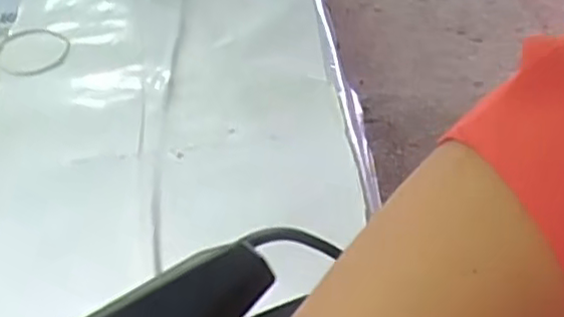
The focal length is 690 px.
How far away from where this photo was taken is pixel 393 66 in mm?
1146

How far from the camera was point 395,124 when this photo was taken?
1.111m

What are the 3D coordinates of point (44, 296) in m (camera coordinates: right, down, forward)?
(-0.115, 0.067, 0.340)

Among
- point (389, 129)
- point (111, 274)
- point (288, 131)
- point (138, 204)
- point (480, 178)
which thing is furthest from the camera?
point (389, 129)

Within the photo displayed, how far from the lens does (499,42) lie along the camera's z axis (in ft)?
3.662

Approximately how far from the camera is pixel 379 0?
1.112 metres

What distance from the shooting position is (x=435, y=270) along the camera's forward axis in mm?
203

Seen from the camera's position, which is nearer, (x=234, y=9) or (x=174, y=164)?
(x=174, y=164)

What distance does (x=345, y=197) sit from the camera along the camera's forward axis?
374 mm

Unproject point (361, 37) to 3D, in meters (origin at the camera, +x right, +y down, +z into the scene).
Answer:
(0.133, -0.201, 1.136)

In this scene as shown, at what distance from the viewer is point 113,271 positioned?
1.132ft

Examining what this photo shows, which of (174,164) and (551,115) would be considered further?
(174,164)

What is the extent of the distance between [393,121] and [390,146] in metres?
0.044

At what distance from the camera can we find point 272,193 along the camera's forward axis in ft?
1.271

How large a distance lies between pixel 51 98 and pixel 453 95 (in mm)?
813

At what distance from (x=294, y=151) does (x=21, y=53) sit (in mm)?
222

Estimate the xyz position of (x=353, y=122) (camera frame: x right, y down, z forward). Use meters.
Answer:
(0.044, -0.022, 0.418)

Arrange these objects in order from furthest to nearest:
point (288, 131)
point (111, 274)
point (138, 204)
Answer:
point (288, 131) > point (138, 204) > point (111, 274)

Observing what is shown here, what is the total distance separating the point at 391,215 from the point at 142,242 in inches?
6.42

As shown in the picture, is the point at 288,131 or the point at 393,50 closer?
the point at 288,131

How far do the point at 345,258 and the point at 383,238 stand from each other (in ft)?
0.049

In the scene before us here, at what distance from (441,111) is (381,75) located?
116 mm

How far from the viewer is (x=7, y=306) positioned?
1.109ft
